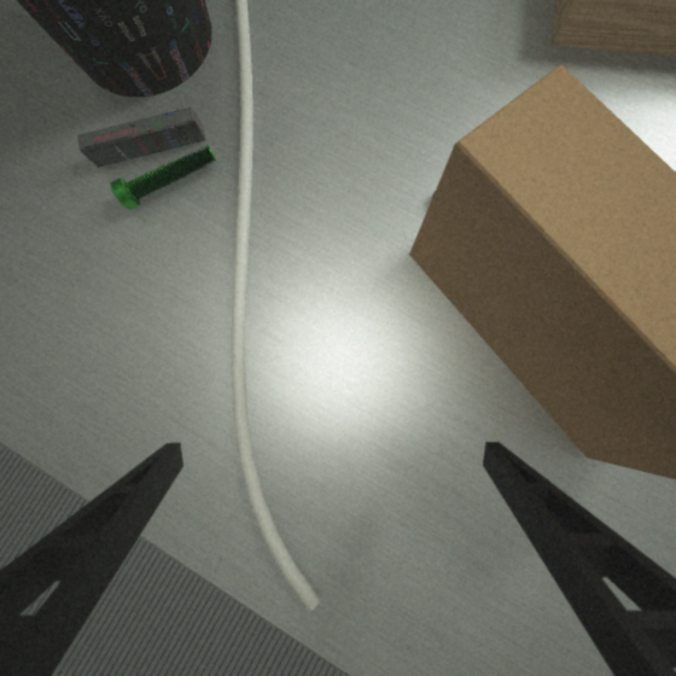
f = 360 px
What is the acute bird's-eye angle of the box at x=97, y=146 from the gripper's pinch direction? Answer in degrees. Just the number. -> 14
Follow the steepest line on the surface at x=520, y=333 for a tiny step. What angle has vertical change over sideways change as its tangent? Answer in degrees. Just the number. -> 90
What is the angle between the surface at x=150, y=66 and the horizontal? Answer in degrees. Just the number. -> 85
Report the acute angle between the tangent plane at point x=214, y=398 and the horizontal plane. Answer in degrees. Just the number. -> 0
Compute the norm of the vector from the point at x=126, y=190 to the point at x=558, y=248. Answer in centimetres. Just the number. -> 19.8
